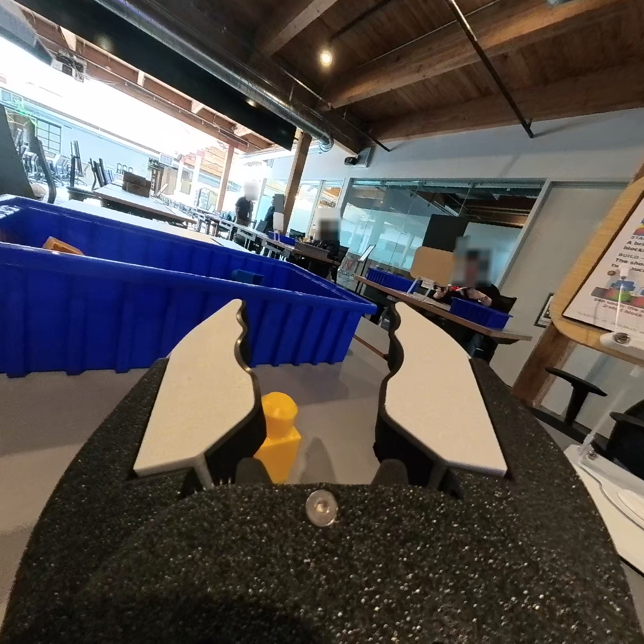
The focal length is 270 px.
greater camera distance (point [391, 430], the single-stud yellow block at [278, 437]) ... The single-stud yellow block at [278, 437].
greater camera distance (point [242, 385], point [285, 61]) ... Point [285, 61].
greater camera distance (point [78, 480], point [462, 81]) ... Point [462, 81].
depth at point [218, 55] ... 365 centimetres.
depth reading for point [487, 87] ... 350 centimetres.
Euclidean point [391, 430]–the single-stud yellow block at [278, 437] ... 12 centimetres.
